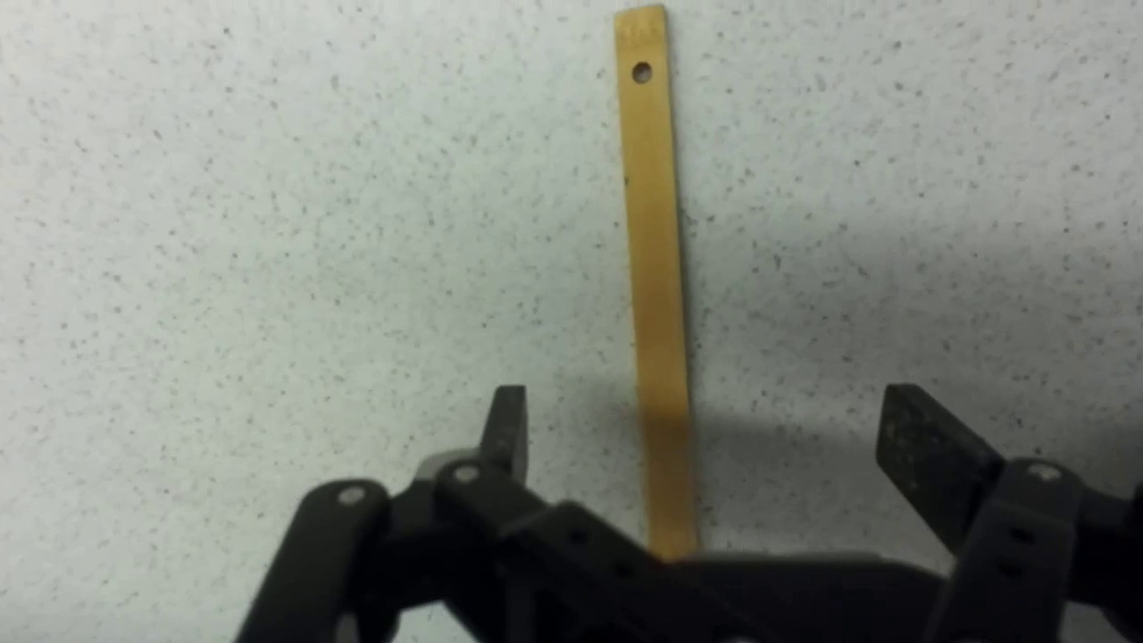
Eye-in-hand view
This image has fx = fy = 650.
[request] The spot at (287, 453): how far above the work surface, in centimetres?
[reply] approximately 0.0 centimetres
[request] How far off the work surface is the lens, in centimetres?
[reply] approximately 17.9 centimetres
